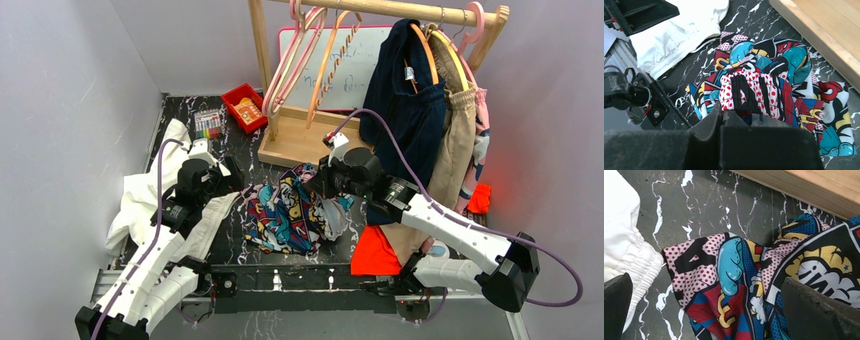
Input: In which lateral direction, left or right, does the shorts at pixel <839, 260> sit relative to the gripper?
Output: right
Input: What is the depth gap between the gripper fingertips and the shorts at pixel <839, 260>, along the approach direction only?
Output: 7.8 cm
